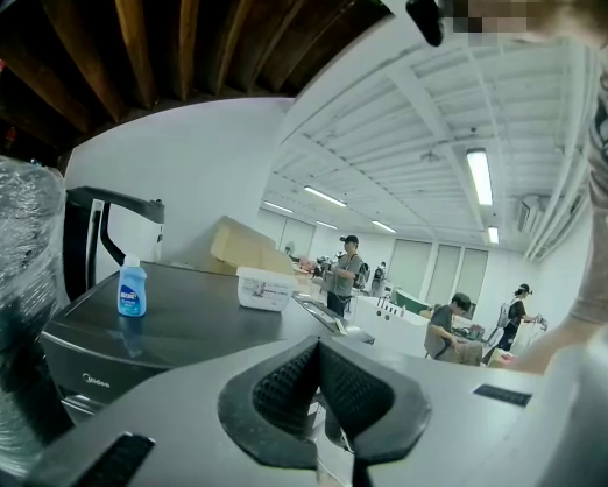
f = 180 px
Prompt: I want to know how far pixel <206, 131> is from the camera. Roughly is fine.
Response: 1.3 m

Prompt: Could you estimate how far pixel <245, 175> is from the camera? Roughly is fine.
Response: 1.6 m

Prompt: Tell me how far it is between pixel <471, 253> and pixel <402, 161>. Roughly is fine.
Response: 3.7 m

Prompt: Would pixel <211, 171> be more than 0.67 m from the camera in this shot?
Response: yes

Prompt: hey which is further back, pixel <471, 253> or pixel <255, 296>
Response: pixel <471, 253>

